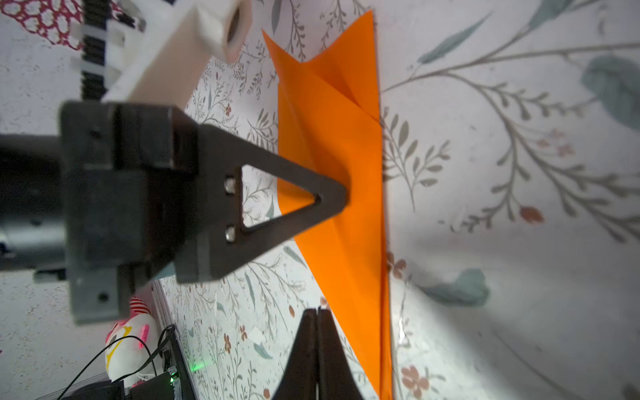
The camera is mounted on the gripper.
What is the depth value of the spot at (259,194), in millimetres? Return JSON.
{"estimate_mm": 210}
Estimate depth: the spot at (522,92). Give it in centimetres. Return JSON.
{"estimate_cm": 8.1}
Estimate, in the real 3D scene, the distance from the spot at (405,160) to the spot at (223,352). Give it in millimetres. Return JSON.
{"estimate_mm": 285}
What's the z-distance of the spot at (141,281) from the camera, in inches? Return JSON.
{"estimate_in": 3.1}
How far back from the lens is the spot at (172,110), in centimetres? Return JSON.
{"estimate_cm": 7.2}
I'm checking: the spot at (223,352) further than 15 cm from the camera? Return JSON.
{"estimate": true}
